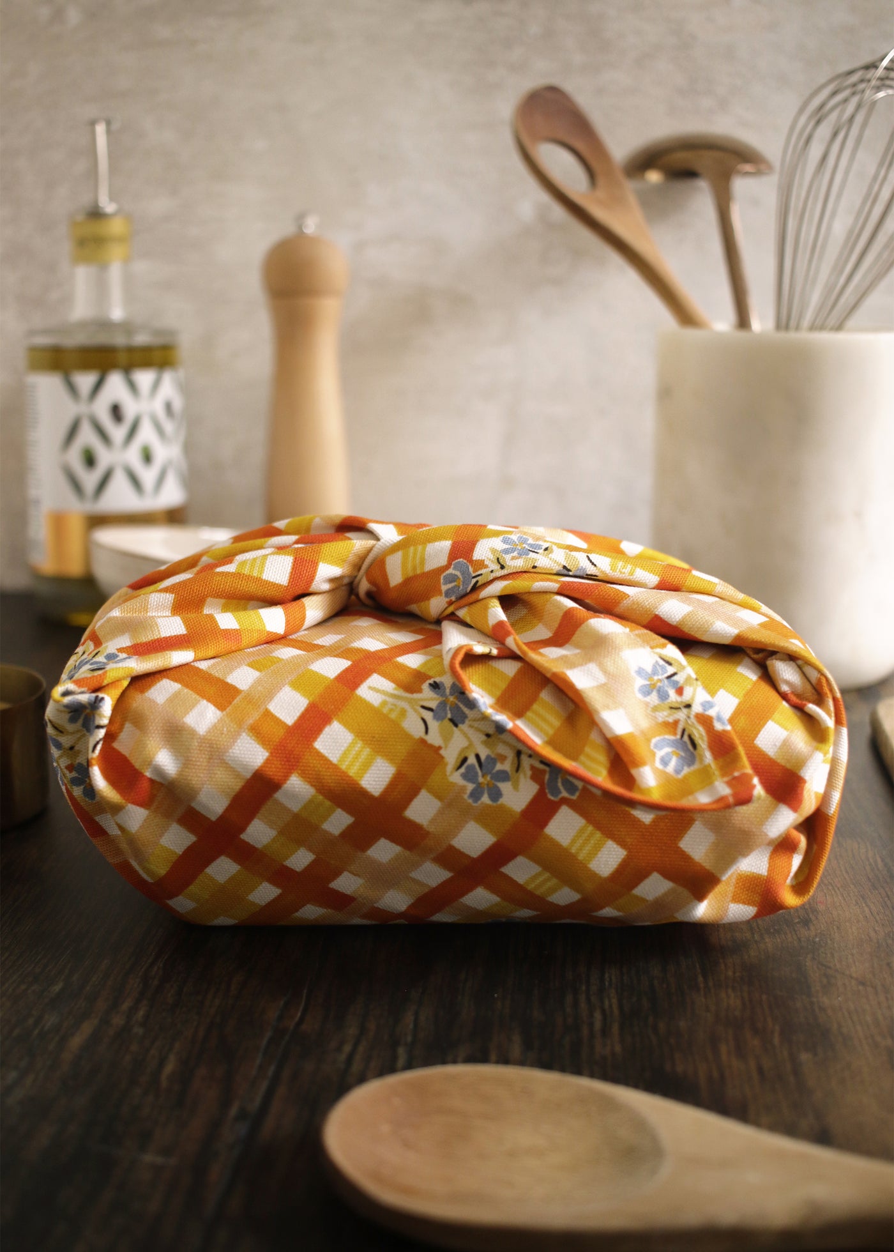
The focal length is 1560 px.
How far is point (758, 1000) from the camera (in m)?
0.544
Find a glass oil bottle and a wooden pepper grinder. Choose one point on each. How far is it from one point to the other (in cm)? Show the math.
Glass oil bottle: at (98, 416), depth: about 80.3 cm
Wooden pepper grinder: at (306, 377), depth: about 81.3 cm
Difference across the image: about 10.8 cm
Depth difference = 81.3 - 80.3 = 1.0 cm
Straight-line distance = sqrt(difference across the image^2 + depth difference^2) = sqrt(10.8^2 + 1.0^2) = 10.8 cm
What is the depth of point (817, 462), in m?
0.730
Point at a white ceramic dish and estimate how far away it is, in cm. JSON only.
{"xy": [144, 550], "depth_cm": 79.2}
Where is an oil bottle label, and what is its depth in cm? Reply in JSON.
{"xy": [103, 444], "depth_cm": 80.7}
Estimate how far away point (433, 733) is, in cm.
54.0
